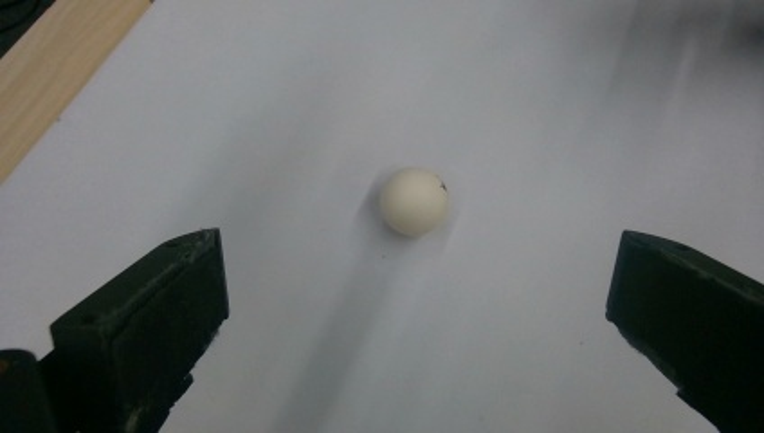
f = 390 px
* **the ball measured width:** 43 millimeters
